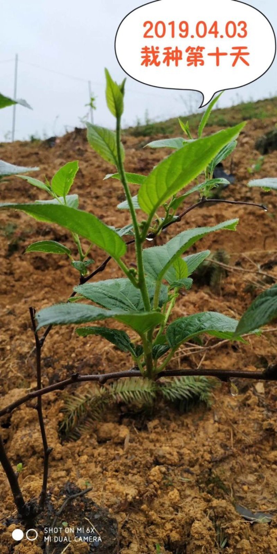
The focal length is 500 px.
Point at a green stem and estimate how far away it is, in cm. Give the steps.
Pixel: (138, 250)
Endpoints: (118, 117), (152, 374)
Span in the image = √((152 - 118)² + (374 - 117)²) = 259 px
Real span ≈ 20.6 cm
Depth = focal length · real span / span in the image = 500 · 20.6 / 259 = 39.8 cm
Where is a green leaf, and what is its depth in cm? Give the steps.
Pixel: (95, 315)
Endpoints: (36, 314), (162, 320)
Span in the image = √((162 - 36)² + (320 - 314)²) = 126 px
Real span ≈ 9.2 cm
Depth = focal length · real span / span in the image = 500 · 9.2 / 126 = 36.5 cm
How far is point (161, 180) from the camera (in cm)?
37.2
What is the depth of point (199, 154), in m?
0.36
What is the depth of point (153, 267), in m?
0.48
